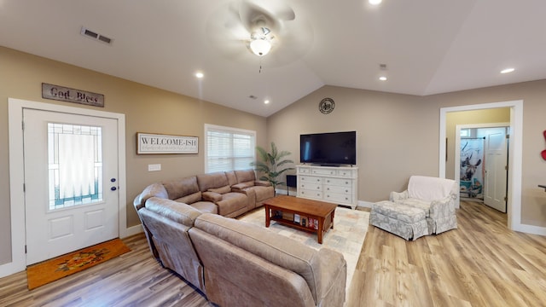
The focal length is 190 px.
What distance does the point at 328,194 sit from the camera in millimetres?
4668

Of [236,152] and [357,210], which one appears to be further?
[236,152]

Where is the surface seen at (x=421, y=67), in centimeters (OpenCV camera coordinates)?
(228, -132, 286)

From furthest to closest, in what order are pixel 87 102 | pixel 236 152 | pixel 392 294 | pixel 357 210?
pixel 236 152 > pixel 357 210 > pixel 87 102 > pixel 392 294

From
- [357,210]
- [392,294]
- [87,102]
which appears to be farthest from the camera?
[357,210]

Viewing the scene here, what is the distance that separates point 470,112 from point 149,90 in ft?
23.3

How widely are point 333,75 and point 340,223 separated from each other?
312 cm

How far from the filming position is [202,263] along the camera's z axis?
163 cm

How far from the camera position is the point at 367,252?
2592 millimetres

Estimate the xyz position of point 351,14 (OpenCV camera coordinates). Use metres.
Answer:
(0.86, -1.53, 2.03)

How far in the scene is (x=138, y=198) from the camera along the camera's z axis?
237 cm

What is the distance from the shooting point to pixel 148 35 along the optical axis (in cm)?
232

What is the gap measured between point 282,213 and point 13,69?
4053mm

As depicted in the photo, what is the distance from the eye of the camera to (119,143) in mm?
2998

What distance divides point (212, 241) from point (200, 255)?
34 cm

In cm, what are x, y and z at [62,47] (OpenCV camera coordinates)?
(-256, -129, 226)

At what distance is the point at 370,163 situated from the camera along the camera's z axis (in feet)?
15.0

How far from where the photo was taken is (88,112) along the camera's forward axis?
268 cm

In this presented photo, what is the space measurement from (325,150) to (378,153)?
1.24 m

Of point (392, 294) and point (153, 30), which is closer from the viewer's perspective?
point (392, 294)

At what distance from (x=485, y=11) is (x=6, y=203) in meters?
5.43

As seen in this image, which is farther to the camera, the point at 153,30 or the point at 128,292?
the point at 153,30

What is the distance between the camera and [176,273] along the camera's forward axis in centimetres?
221
